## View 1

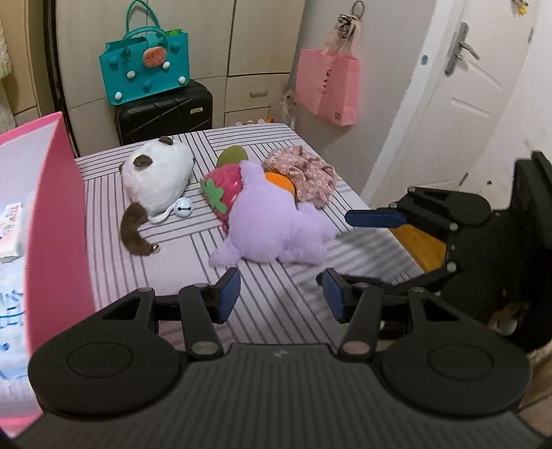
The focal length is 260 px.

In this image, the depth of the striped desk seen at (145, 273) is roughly 210 millimetres.
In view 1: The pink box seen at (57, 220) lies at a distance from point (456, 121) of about 1260 millimetres.
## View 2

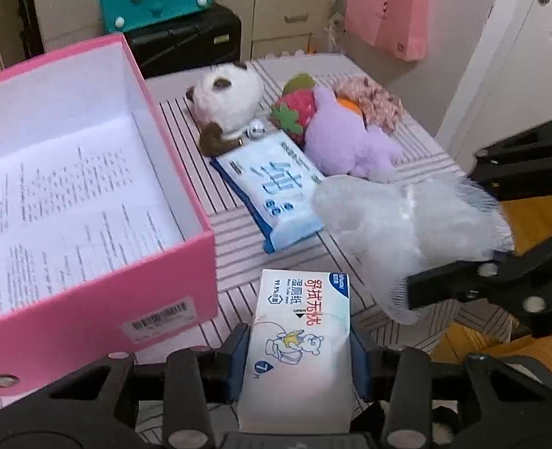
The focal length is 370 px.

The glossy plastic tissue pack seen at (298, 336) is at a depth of 145 millimetres.
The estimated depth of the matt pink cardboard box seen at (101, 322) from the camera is 193 millimetres.
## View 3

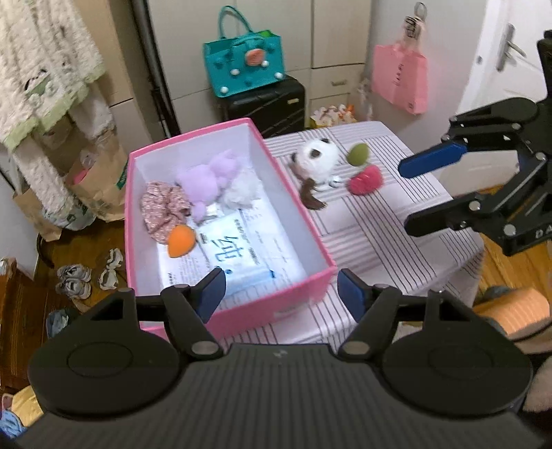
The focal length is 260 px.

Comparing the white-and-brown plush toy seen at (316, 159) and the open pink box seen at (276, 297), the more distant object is the white-and-brown plush toy.
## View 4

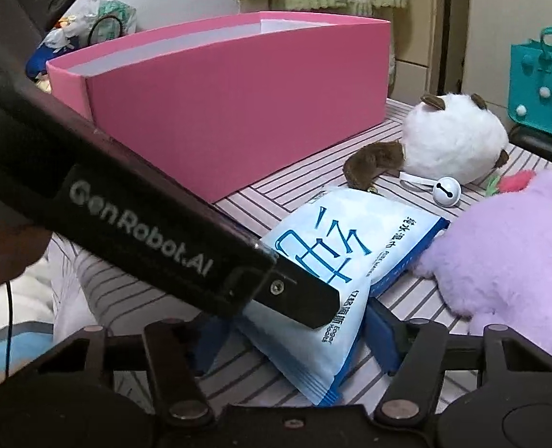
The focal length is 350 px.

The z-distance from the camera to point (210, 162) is 232 millimetres.
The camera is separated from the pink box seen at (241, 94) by 223 millimetres.
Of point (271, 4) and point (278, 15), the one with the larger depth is point (271, 4).
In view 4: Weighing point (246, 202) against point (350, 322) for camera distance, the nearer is point (350, 322).
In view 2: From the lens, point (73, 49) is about 312 millimetres away.
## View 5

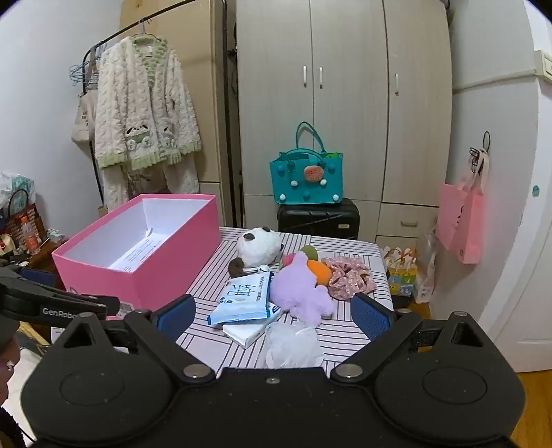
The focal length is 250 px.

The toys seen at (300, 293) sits 349 millimetres from the camera.
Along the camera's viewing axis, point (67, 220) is 1177 millimetres out.
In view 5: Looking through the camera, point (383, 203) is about 1188 millimetres away.
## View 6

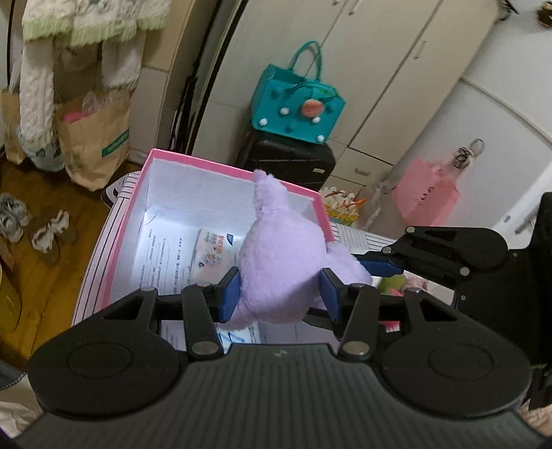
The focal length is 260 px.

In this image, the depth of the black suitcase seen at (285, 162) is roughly 908 millimetres.
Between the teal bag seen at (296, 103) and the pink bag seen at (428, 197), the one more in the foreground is the teal bag.
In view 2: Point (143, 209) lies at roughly 327 millimetres from the camera.
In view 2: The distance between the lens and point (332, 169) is 365 millimetres.
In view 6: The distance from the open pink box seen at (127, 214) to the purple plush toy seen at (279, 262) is 130 millimetres.
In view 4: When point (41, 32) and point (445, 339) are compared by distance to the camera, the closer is point (445, 339).
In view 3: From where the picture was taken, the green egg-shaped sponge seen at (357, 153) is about 457 millimetres away.
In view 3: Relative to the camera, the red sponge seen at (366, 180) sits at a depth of 410 millimetres.
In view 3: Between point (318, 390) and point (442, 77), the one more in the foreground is point (318, 390).
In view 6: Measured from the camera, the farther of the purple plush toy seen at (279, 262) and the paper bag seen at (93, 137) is the paper bag.
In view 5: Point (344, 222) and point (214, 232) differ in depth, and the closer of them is point (214, 232).
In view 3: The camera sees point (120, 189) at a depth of 961 millimetres.
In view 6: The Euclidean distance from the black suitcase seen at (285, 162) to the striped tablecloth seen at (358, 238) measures 503 millimetres.
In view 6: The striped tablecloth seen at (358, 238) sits 480 millimetres from the camera.
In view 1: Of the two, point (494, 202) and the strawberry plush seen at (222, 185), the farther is point (494, 202).
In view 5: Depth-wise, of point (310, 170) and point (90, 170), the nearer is point (310, 170).
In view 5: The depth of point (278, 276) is 376 millimetres.
